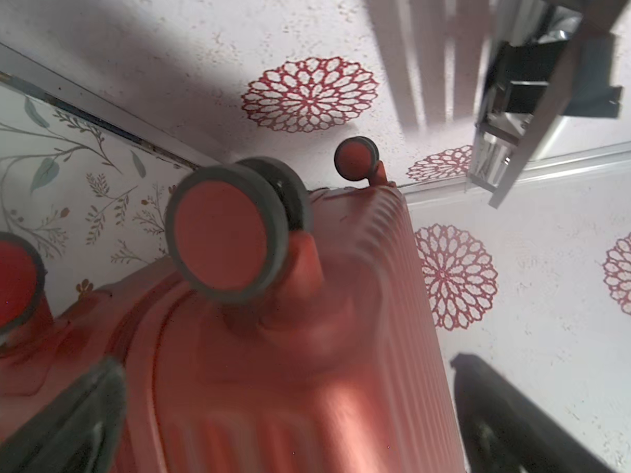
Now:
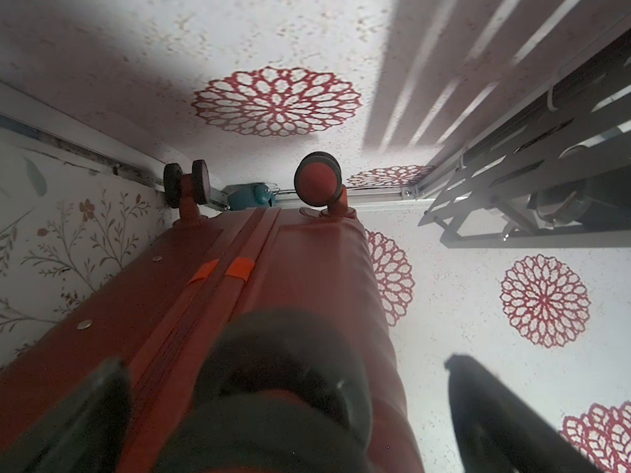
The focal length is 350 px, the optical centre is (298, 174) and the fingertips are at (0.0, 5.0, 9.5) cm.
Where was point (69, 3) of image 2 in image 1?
[148, 40]
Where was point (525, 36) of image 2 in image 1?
out of view
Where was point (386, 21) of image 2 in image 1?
[359, 1]
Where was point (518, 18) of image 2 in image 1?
out of view
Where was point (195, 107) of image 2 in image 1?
[245, 110]
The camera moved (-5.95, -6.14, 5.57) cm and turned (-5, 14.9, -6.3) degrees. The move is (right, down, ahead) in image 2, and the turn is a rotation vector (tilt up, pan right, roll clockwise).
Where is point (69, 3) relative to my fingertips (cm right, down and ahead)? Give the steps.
Same point in image 1: (148, 40)
Lens distortion: small
With the camera's turn undone = (148, 40) rotated by (5, -14.9, 6.3) degrees = (36, -47)
Shift in y = -47 - 3 = -50 px
Pixels from centre = -47 - 174 = -221 px
Depth = (focal length * move down - pixels from centre * move ahead) / shift = (350 * (-6.14) - (-221) * 5.57) / (-50) = (-2149 - (-1230.97)) / (-50) = -918.03 / (-50) = 18.4 cm
Right of the camera ≈ -12.0 cm
Down from the camera ≈ -8.4 cm
From the fingertips = (right, down, depth) - fingertips = (-12.0, -8.4, 18.4) - (0.0, 5.0, 9.5) = (-12.0, -13.4, 8.9) cm
Between the fingers? no
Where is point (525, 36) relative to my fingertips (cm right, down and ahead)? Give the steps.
Same point in image 1: out of view, so can't triangulate
Depth ≈ 22.0 cm
Right of the camera ≈ 14.4 cm
Down from the camera ≈ -8.2 cm
From the fingertips = (right, down, depth) - fingertips = (14.4, -8.2, 22.0) - (0.0, 5.0, 9.5) = (14.4, -13.2, 12.5) cm
Between the fingers? no
